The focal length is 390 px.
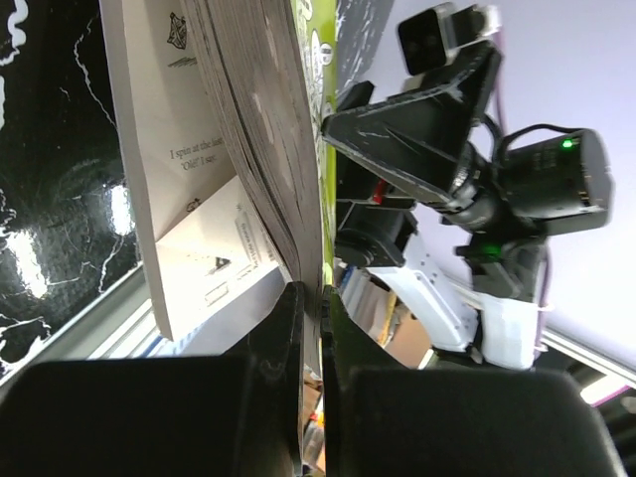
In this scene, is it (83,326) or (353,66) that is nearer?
(83,326)

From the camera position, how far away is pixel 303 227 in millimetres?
149

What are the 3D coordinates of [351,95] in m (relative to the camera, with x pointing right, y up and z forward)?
(0.025, 0.117, 0.310)

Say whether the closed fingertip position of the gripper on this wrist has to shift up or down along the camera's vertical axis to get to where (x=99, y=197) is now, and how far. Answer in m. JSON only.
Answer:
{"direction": "up", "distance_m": 0.040}

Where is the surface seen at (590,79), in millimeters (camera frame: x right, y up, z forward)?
(378, 228, 534)

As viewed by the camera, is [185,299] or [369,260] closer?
[185,299]

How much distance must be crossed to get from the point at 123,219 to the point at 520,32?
1.891ft

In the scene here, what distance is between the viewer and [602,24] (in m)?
0.497

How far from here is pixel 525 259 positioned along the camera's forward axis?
1.095ft

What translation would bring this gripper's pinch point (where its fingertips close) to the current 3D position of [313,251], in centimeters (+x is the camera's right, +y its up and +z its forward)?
(-0.1, 1.5, 0.7)

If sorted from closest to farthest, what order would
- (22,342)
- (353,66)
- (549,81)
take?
1. (22,342)
2. (353,66)
3. (549,81)

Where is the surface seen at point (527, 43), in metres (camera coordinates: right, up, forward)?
(0.291, 0.279, 0.536)

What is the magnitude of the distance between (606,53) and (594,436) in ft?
2.163

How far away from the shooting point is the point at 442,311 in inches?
18.98

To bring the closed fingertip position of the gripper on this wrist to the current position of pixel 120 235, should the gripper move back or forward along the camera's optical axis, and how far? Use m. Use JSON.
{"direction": "forward", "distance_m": 0.054}

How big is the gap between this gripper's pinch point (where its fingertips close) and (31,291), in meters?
0.121

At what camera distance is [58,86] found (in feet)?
0.427

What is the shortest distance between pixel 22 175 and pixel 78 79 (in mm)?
39

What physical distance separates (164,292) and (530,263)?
30.6 centimetres

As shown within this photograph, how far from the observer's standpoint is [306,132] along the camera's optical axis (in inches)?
4.91

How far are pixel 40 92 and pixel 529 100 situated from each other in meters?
0.632

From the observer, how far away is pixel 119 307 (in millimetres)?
239

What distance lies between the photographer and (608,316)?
30.14 inches

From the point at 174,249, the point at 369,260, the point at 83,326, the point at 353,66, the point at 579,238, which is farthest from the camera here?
the point at 579,238

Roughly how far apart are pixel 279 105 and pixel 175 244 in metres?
0.064

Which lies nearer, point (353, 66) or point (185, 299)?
point (185, 299)

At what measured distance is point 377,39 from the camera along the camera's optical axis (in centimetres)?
55.8
